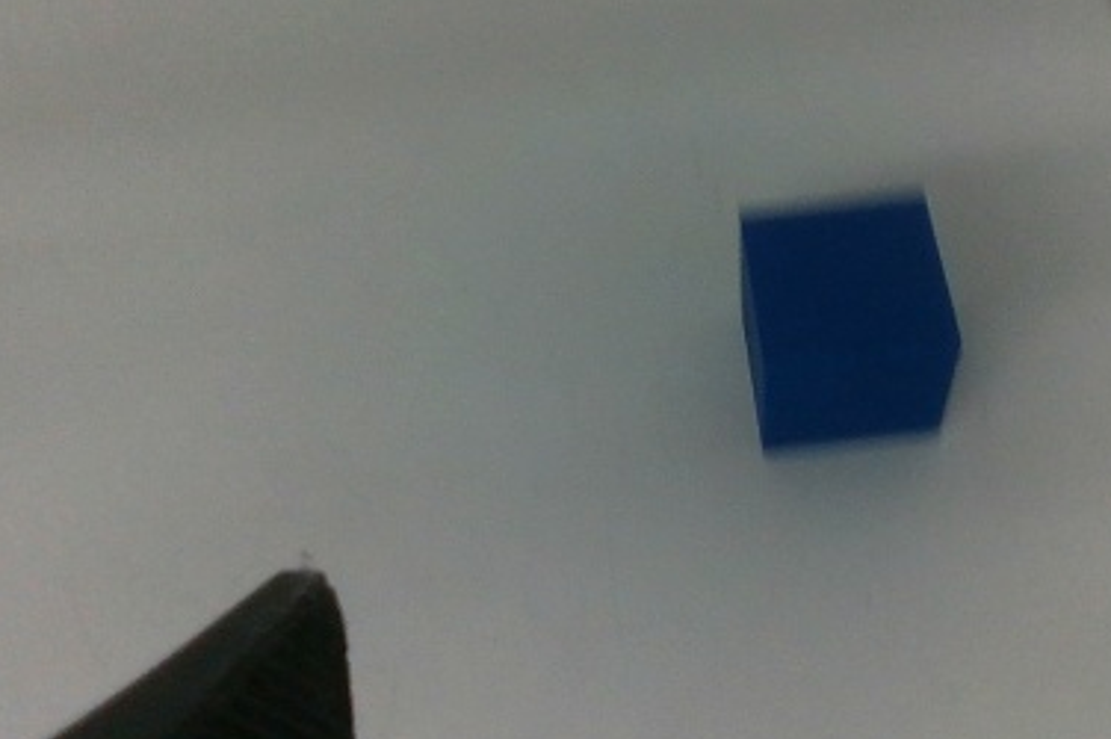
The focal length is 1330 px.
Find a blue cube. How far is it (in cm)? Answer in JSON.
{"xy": [852, 335], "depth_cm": 31.4}
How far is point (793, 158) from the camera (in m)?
0.422
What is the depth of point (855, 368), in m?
0.321
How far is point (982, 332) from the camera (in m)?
0.378
